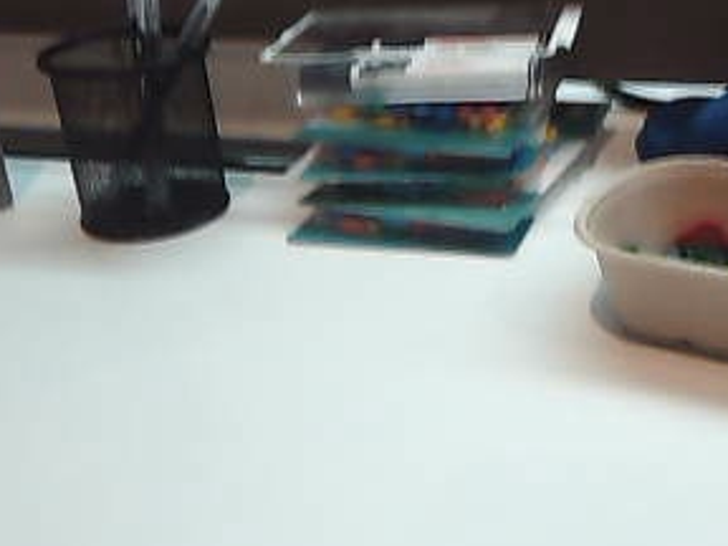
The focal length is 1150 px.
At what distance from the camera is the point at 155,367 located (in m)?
0.53

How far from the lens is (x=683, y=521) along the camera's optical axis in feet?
1.29

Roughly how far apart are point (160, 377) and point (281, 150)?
10.76 inches

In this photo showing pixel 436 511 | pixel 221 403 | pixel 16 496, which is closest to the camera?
pixel 436 511

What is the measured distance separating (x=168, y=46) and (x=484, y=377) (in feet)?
0.94

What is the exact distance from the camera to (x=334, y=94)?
26.40 inches

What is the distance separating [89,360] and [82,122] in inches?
6.22

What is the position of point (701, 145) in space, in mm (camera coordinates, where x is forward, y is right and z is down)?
(599, 181, -68)

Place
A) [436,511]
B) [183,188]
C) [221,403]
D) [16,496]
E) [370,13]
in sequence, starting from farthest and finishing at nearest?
[370,13] → [183,188] → [221,403] → [16,496] → [436,511]

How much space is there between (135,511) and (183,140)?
26.9 cm

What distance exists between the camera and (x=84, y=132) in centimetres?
64.7

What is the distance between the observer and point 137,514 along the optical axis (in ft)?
1.45

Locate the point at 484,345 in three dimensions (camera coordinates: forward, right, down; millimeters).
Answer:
(513, 53, 32)

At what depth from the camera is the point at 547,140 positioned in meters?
0.67

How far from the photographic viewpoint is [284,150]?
2.506 ft

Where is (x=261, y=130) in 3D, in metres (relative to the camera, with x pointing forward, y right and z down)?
(0.805, -0.070, -0.099)

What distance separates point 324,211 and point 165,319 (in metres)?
0.12

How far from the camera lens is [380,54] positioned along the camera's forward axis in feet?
2.24

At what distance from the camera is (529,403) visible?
1.535ft

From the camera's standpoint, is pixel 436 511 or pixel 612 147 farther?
pixel 612 147

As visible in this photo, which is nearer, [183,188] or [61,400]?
[61,400]

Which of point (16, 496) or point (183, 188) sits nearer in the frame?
point (16, 496)

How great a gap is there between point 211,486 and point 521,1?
421 mm
